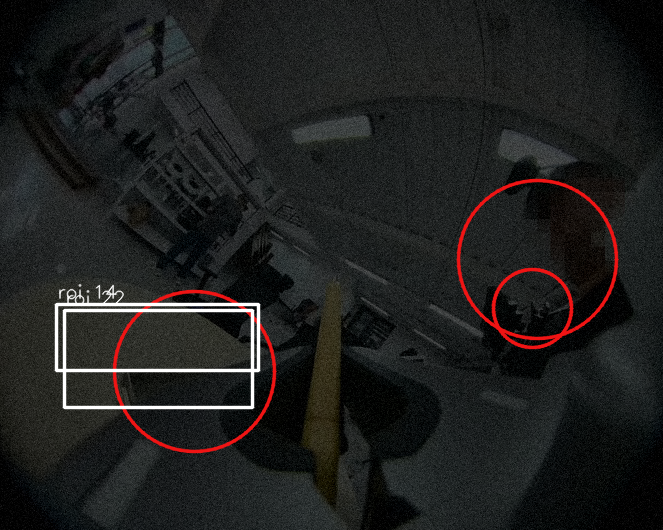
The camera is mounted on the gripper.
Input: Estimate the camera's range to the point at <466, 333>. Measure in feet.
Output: ~11.3 feet
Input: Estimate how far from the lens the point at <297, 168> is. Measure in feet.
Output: ~10.0 feet
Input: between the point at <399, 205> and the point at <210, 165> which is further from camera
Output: The point at <210, 165>
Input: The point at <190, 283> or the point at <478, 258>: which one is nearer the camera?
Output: The point at <478, 258>
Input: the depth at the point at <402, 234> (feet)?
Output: ~8.2 feet
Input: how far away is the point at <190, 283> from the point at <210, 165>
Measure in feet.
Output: ~24.8 feet
